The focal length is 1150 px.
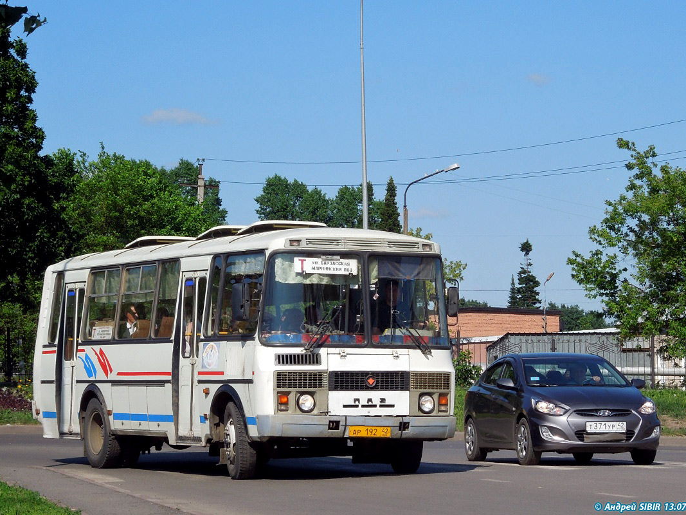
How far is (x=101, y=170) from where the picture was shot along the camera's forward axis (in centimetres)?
6416

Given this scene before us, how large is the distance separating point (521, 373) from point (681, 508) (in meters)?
6.49

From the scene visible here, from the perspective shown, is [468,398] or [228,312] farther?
[468,398]

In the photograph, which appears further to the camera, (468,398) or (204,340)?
(468,398)

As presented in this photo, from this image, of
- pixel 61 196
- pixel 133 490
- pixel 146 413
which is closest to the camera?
pixel 133 490

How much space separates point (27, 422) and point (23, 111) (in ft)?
30.7

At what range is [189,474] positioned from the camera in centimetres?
1568

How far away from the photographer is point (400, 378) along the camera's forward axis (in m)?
13.8

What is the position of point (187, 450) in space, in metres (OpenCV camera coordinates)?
(-3.01, 3.74, 22.30)

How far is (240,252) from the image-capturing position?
14.3 metres

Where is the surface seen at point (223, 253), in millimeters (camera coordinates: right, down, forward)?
(-1522, -53, 14663)

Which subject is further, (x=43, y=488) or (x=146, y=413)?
(x=146, y=413)

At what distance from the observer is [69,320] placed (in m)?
18.2

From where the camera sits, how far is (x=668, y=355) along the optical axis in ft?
126

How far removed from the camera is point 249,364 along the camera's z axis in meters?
13.5

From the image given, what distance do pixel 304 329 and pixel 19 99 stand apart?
22.1 metres

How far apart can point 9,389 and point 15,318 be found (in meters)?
19.5

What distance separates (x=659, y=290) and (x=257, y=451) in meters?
27.3

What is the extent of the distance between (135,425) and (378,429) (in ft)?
13.4

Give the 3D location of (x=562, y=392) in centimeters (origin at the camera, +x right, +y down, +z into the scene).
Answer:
(299, 183, 1573)

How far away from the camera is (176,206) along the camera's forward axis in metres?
72.4

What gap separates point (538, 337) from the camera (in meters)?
65.4

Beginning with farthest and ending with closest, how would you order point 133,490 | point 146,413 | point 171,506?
point 146,413 → point 133,490 → point 171,506
